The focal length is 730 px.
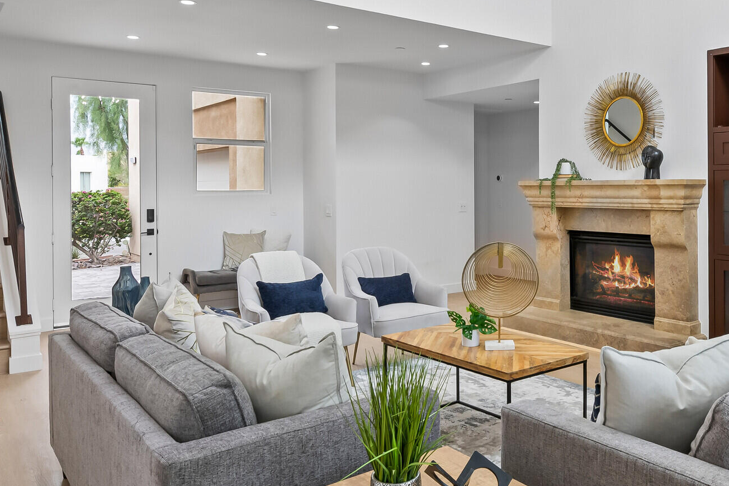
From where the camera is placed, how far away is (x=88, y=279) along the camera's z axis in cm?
709

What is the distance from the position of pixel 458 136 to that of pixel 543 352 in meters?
4.98

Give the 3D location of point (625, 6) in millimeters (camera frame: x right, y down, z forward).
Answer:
(2075, -1871, 5404)

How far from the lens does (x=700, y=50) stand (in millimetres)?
4858

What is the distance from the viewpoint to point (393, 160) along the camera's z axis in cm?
774

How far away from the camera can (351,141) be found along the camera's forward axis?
7466mm

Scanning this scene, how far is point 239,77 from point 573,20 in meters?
3.46

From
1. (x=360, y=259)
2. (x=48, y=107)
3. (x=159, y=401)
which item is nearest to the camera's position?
(x=159, y=401)

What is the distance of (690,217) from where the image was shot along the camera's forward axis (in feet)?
16.3

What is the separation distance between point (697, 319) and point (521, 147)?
4.27 meters

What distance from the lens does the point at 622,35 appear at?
5444 mm

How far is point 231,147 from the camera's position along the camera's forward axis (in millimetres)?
7689

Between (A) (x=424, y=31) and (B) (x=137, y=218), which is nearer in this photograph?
(A) (x=424, y=31)

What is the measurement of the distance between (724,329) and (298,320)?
3602mm

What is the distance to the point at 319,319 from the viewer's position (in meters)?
4.64

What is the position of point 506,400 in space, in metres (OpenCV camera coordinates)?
(0.81, 0.86, 4.01)

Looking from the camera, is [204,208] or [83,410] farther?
[204,208]

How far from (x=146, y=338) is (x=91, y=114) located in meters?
4.94

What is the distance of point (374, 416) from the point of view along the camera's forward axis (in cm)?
159

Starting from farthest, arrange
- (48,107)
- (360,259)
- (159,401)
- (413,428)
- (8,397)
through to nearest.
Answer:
1. (48,107)
2. (360,259)
3. (8,397)
4. (159,401)
5. (413,428)

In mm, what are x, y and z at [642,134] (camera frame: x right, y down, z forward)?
(2176, -844, 5343)

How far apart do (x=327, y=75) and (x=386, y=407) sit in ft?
20.5

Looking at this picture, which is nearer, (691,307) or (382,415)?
(382,415)
